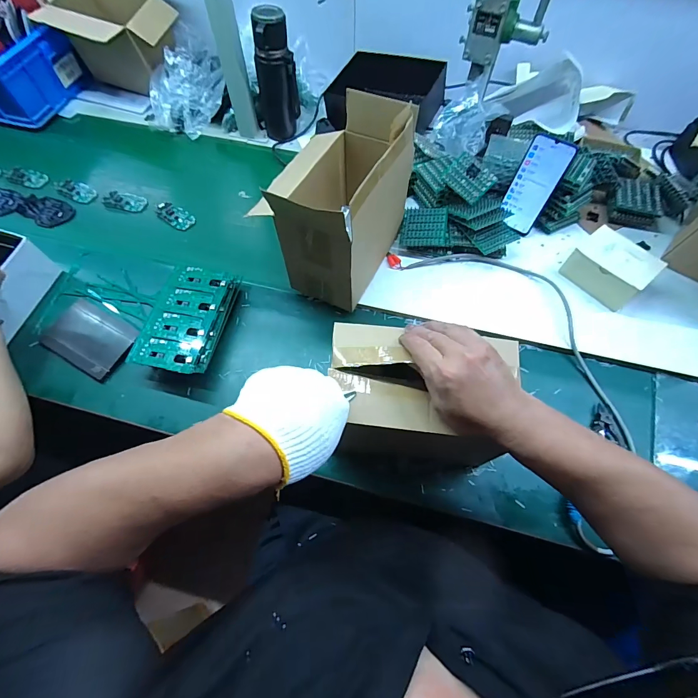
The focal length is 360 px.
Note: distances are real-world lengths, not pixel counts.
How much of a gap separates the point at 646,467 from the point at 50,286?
920 mm

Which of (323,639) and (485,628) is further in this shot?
(485,628)

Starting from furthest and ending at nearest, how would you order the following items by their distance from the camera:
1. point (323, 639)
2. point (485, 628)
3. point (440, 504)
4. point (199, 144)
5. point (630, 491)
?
point (199, 144) → point (440, 504) → point (630, 491) → point (485, 628) → point (323, 639)

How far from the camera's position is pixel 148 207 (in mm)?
790

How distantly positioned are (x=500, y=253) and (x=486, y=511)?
45.4cm

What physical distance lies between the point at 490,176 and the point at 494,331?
11.82 inches

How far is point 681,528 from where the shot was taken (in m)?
0.306

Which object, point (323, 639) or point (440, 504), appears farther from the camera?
point (440, 504)

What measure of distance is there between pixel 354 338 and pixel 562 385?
1.247ft

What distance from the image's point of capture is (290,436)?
295 mm

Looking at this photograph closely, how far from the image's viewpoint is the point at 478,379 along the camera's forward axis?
34.7 centimetres

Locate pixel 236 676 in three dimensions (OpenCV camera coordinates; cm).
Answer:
(-6.8, 19.7, 21.9)

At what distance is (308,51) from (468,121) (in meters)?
0.521

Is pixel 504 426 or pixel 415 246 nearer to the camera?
pixel 504 426

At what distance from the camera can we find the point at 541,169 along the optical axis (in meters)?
0.645

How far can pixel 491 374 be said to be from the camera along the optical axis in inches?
13.98

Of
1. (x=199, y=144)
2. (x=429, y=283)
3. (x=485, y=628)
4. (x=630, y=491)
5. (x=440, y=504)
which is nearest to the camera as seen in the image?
(x=485, y=628)

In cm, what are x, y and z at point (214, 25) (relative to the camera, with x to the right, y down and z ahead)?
(-27.0, -65.2, 73.1)

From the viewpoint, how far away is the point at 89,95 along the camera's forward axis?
0.971 meters

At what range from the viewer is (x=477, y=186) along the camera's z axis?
2.197 feet

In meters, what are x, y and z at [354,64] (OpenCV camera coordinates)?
(0.014, -0.678, 0.866)

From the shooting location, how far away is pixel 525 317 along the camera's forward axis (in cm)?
64.5

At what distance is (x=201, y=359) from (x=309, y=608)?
1.301 ft
